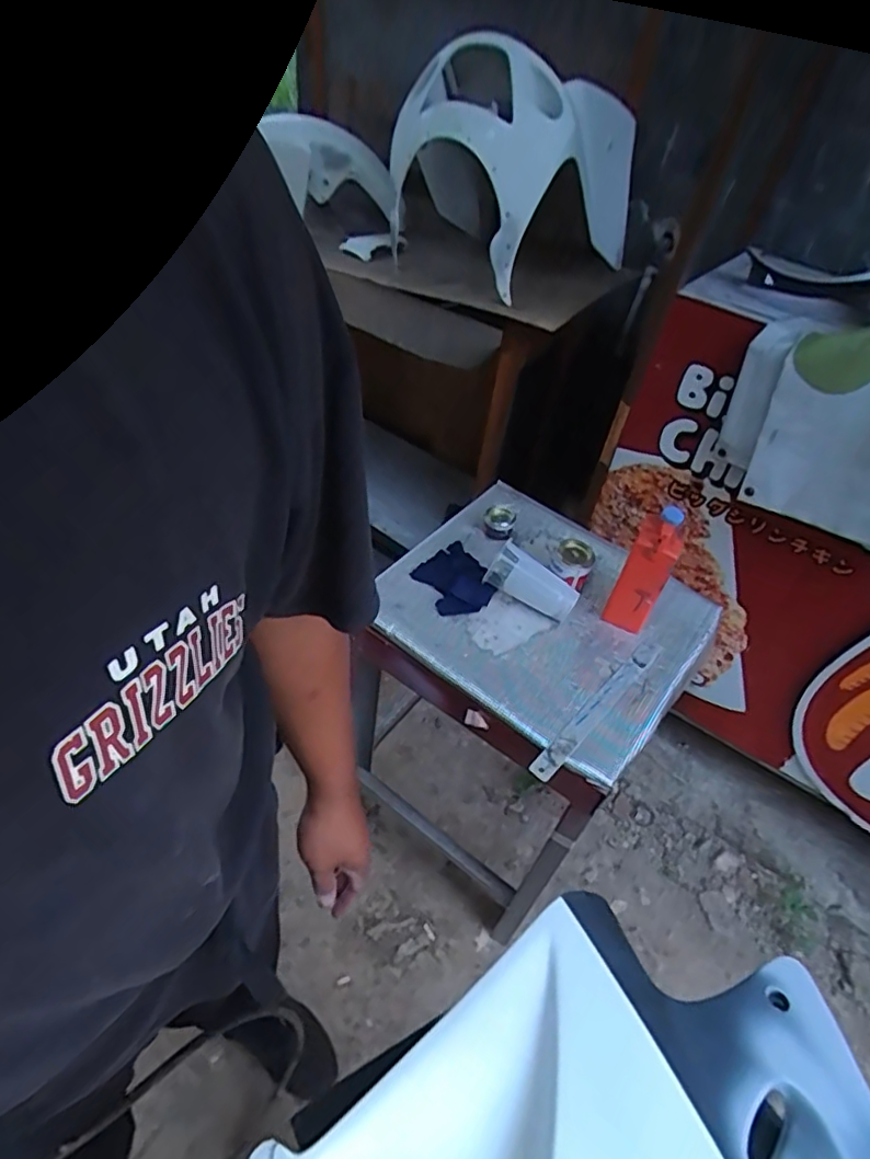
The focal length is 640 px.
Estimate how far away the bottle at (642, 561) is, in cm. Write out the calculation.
Edge pixels: (675, 506), (620, 629)
Actual size ≈ 22.6 cm
Size in pixels = sqrt((675 - 620)^2 + (629 - 506)^2) = 135 px
Depth = focal length * actual size / size in pixels = 640 * 22.6 / 135 = 107.1 cm
